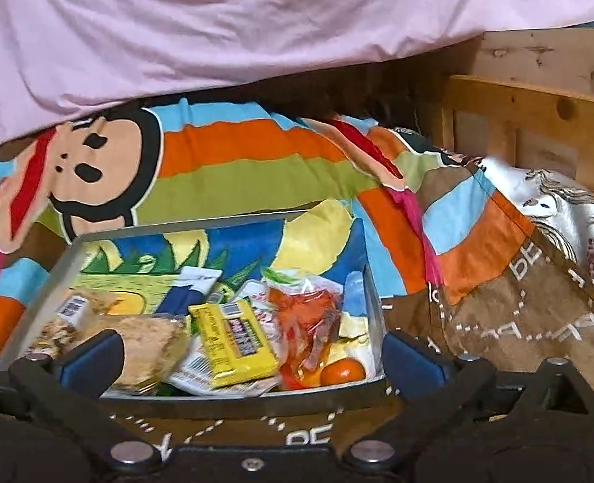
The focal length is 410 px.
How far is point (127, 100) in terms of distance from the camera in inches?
24.80

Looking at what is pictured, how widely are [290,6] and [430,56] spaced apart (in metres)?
0.26

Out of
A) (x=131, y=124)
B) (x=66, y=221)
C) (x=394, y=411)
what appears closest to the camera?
(x=394, y=411)

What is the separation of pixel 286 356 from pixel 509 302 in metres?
0.18

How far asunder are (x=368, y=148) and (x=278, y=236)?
0.20 m

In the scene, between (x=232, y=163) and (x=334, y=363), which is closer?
(x=334, y=363)

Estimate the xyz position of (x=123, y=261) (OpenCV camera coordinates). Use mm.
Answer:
(-217, 26, 481)

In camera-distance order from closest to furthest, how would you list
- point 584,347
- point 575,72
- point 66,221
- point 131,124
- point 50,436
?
point 50,436, point 584,347, point 575,72, point 66,221, point 131,124

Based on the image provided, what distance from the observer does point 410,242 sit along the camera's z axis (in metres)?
0.41

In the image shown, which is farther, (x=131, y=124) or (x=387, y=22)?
(x=131, y=124)

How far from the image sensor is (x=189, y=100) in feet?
2.14

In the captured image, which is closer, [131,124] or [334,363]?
[334,363]

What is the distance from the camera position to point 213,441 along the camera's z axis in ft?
0.88

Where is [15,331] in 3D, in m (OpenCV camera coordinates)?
(-0.284, 0.095, 0.338)

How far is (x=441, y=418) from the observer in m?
0.07

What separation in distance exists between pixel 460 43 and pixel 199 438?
0.63 meters

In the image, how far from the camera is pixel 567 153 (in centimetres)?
35.0

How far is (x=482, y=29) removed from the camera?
1.613 feet

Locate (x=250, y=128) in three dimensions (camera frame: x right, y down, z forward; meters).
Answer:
(-0.066, -0.165, 0.583)

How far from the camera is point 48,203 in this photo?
1.645 feet

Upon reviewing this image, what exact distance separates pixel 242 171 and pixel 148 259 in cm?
16.8

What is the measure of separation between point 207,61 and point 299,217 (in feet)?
1.06

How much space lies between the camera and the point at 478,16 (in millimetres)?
488
